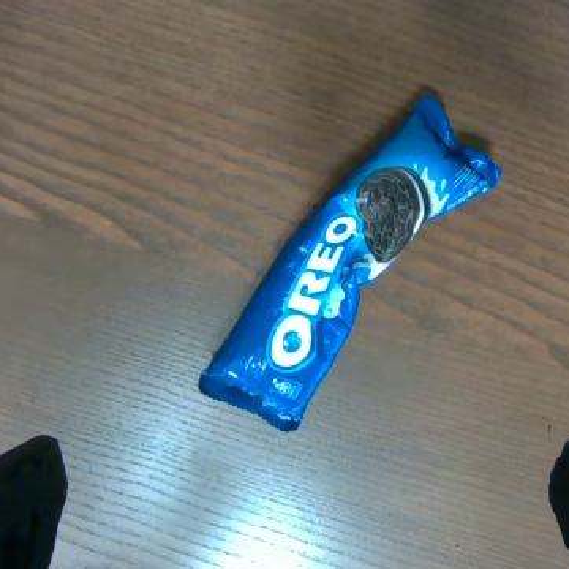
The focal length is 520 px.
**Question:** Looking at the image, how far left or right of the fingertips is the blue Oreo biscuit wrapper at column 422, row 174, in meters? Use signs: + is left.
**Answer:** -0.059

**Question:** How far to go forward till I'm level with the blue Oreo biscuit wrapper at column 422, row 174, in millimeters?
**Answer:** 189

